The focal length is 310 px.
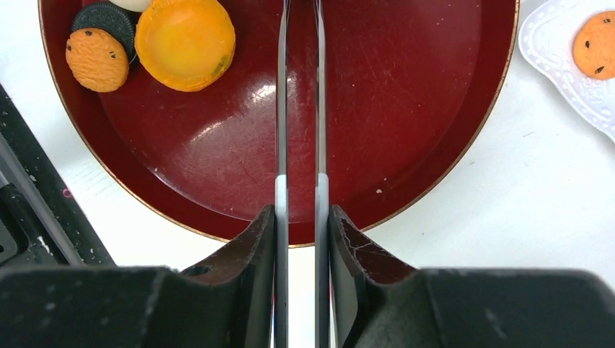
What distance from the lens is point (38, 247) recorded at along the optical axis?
25.2cm

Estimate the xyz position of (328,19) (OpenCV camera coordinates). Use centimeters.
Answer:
(1.6, -10.7, 21.5)

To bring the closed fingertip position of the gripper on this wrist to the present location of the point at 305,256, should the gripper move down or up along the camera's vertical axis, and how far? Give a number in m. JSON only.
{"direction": "down", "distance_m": 0.046}

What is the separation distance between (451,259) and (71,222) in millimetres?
310

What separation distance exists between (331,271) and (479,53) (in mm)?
185

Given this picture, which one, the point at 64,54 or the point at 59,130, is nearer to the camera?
the point at 64,54

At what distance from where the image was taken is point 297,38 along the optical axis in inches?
8.59

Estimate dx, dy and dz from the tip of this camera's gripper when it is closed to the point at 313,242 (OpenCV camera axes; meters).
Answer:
(0.007, 0.029, 0.065)

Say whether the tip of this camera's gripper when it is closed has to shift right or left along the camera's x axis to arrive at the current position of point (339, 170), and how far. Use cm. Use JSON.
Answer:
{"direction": "right", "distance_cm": 2.6}

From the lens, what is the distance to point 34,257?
25.2 centimetres

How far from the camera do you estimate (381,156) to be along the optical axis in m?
0.226

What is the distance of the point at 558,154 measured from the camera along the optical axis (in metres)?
0.222

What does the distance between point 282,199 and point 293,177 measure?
9.2 cm

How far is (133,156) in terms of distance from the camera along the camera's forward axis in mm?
235

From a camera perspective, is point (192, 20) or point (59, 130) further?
point (59, 130)

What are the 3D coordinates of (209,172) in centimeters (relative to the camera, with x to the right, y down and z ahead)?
(-7.2, -0.2, 23.4)

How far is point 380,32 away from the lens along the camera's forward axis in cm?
21.5

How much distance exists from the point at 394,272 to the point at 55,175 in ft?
0.959

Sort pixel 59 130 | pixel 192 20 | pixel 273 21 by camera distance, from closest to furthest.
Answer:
pixel 192 20
pixel 273 21
pixel 59 130

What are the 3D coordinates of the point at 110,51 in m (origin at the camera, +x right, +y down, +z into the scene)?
(-0.129, -0.082, 0.206)

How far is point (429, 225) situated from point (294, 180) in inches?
4.21

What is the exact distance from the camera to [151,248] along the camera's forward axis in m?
0.249

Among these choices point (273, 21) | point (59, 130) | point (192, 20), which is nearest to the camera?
point (192, 20)

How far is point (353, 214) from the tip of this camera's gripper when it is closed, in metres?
0.088

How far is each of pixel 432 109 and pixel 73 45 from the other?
0.247m

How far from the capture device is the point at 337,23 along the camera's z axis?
0.706ft
